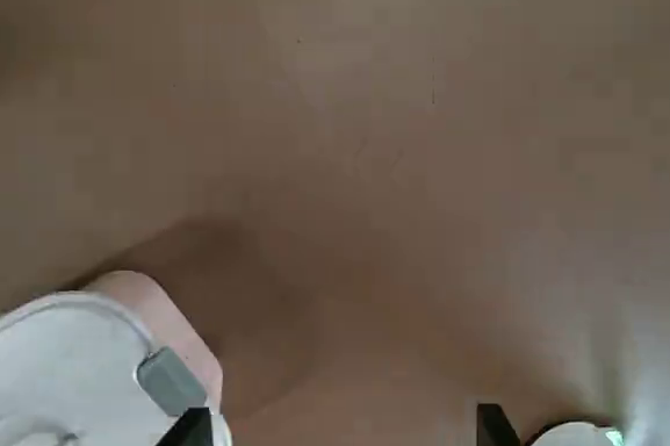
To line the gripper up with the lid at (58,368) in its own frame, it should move 0.252 metres to the left and 0.068 metres down.
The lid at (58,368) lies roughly 0.332 metres from the fingertips.
